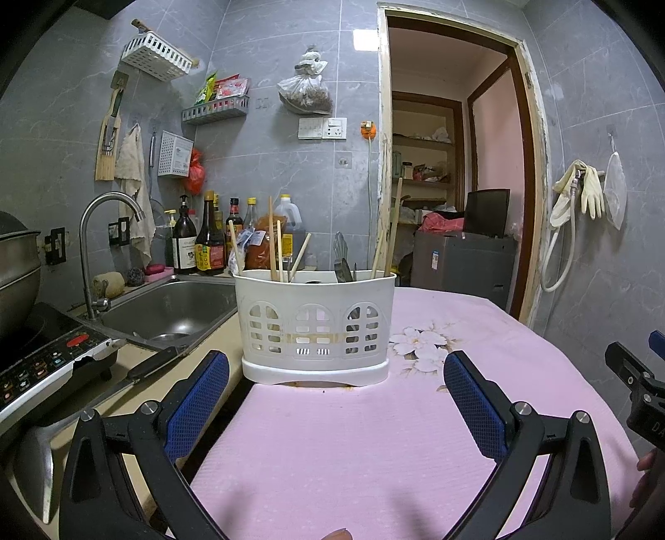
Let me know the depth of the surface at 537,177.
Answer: I'd say 770 mm.
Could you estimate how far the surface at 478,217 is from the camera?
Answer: Its depth is about 1454 mm.
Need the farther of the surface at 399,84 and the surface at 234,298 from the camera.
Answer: The surface at 399,84, by depth.
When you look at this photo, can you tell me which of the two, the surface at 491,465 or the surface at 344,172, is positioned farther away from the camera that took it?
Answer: The surface at 344,172 is the more distant one.
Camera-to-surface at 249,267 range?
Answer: Around 767 mm.
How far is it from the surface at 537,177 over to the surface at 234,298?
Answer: My estimate is 1256 mm.
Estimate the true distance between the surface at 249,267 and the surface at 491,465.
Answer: 766 mm or so.
